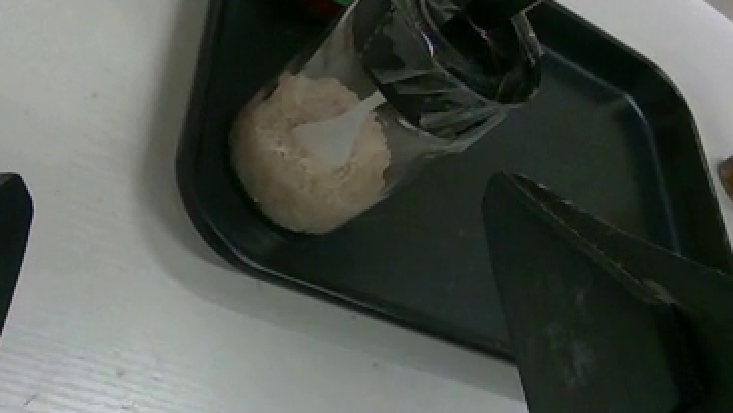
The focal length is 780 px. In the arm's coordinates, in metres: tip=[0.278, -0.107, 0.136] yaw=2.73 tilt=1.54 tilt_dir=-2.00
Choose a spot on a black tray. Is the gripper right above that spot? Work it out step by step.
Black tray: at (605, 135)
Going straight down, the gripper lands at: (32, 372)
Offset right in the picture ≈ 0.319 m
Offset up in the picture ≈ 0.200 m
Picture right, in the arm's axes = (cos(yaw), sin(yaw)) = (cos(2.73), sin(2.73)) = (-0.916, 0.400)
Picture up, in the arm's axes = (-sin(yaw), cos(yaw)) = (-0.400, -0.916)
Move = offset right × picture right + offset up × picture up = 0.319 × (-0.916, 0.400) + 0.200 × (-0.400, -0.916) = (-0.372, -0.056) m
Goal = tip + move = (0.278, -0.107) + (-0.372, -0.056) = (-0.094, -0.163) m
Distance to move = √((-0.372)² + (-0.056)²) = 0.376 m
Lined up (within 0.02 m)? 0.376 ≥ 0.02, so no
